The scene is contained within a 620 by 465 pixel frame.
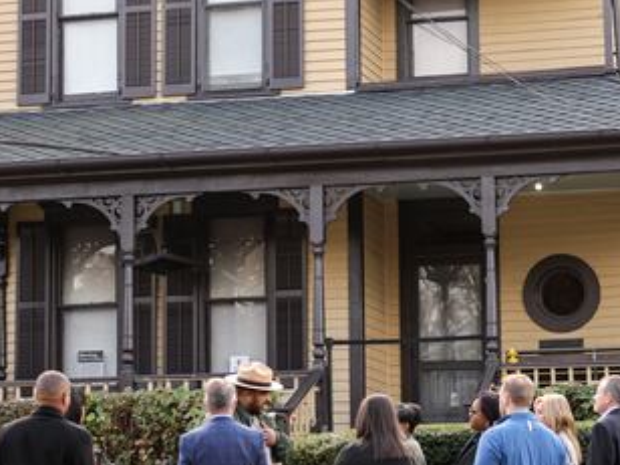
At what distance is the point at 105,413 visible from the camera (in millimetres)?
24005

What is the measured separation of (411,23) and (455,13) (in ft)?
1.82

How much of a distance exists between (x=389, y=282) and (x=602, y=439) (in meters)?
12.7

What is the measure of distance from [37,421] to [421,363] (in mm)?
13271

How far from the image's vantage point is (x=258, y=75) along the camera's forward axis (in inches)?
1052

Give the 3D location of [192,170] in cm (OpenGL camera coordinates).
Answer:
(-128, 68, -2502)

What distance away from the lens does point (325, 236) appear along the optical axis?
25.1 m

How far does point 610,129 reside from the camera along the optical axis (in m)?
23.7

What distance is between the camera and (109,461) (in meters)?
23.7

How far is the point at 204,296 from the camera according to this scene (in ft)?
86.8

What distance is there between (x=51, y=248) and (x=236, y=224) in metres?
2.25

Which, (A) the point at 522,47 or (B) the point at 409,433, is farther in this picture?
(A) the point at 522,47

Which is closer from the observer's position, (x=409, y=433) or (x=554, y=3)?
(x=409, y=433)

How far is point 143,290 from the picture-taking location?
26.7 m

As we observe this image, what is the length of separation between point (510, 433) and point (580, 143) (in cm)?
1085

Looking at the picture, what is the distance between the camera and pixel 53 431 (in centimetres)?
1327

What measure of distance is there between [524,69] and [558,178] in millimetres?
2344

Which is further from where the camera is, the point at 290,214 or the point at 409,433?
the point at 290,214

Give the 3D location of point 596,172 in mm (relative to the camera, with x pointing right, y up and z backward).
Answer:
(3010, 633, -23979)

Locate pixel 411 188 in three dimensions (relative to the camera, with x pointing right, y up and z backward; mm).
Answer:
(1143, 498, -25768)

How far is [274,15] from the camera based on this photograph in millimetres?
26584
